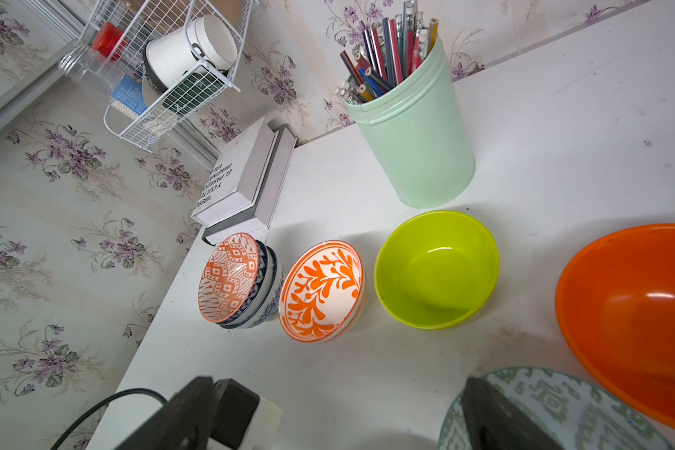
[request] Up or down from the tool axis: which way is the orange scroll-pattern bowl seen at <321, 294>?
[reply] down
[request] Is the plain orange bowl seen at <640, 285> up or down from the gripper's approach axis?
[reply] down
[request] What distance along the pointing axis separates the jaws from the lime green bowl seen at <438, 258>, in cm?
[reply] 19.0 centimeters
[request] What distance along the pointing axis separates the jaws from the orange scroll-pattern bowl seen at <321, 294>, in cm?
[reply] 22.1 centimeters
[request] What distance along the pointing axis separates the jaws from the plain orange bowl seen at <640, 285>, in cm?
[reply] 9.2 centimeters
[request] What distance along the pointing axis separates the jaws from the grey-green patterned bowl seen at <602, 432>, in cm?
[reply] 3.4 centimeters
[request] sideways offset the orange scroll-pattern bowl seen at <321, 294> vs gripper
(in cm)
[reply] 1.7 centimeters left
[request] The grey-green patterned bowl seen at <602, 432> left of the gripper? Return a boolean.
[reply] false
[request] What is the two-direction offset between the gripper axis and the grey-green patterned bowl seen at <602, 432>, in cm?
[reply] 15.5 centimeters right; 7.9 centimeters down
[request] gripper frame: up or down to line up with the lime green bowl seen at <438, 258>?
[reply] down
